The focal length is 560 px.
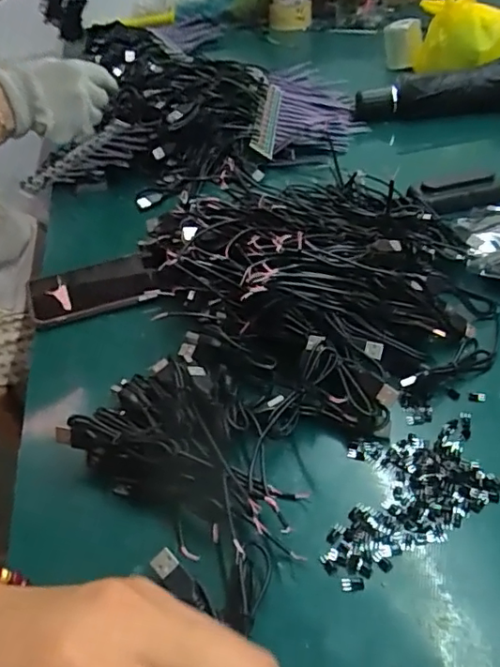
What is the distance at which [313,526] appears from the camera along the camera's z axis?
0.334 m

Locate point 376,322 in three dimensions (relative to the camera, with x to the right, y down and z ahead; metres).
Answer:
(0.097, -0.008, 0.422)

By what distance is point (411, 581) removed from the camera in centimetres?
30.1

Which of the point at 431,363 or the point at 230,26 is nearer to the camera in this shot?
the point at 431,363

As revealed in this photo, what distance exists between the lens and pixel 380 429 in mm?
375

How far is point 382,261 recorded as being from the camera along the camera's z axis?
450mm

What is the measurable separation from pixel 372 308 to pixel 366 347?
3.6 cm

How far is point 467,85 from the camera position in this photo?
752 mm

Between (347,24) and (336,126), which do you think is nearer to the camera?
(336,126)

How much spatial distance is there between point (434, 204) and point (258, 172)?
0.222 m

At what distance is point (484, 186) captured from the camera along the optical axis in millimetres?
593

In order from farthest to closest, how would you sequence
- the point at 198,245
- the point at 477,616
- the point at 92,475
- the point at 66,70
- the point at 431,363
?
1. the point at 66,70
2. the point at 198,245
3. the point at 431,363
4. the point at 92,475
5. the point at 477,616

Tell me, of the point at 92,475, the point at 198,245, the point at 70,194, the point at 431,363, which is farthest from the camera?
the point at 70,194

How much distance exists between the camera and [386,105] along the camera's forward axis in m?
0.779

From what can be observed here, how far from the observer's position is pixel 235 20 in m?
1.208

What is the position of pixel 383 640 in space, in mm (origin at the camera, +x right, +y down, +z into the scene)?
(68, 158, 278)

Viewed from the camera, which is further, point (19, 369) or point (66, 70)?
point (19, 369)

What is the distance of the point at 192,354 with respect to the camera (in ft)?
1.496

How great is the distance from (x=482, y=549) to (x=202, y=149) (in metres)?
0.565

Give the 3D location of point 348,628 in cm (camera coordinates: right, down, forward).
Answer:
(5.2, 15.5, 28.6)

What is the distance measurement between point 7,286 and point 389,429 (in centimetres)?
59.6

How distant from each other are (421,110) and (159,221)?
452mm

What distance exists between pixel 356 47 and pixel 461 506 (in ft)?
3.367
